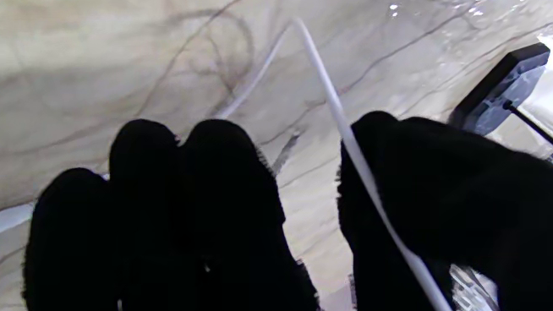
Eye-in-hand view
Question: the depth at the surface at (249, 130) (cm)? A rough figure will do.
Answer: 20 cm

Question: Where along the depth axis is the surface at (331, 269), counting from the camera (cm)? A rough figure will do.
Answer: 46 cm

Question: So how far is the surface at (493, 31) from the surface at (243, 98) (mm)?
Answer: 179 mm

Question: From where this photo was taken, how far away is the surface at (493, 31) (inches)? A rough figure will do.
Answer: 11 in

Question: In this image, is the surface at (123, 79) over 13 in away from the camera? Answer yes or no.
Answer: No

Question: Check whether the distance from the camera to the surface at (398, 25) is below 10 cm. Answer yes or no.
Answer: No

